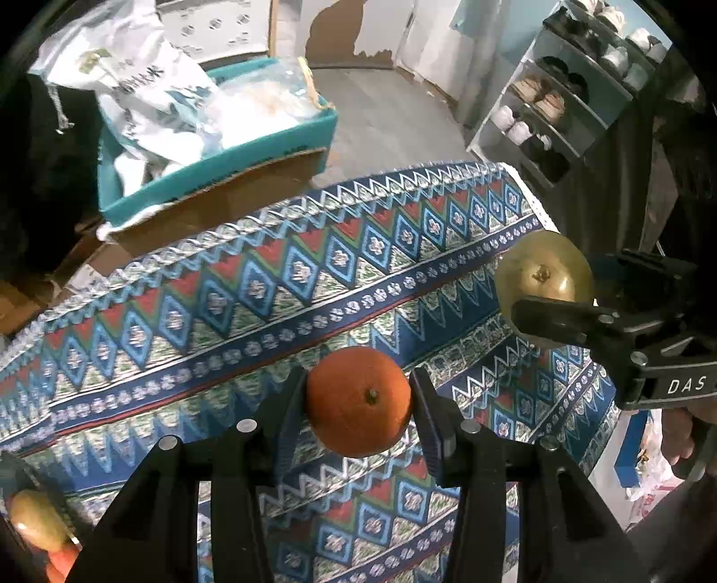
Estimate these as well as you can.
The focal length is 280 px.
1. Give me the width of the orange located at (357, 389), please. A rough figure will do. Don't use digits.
Four centimetres
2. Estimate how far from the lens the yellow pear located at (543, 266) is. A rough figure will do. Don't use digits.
Eleven centimetres
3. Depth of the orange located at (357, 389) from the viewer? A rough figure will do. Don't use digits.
Nine centimetres
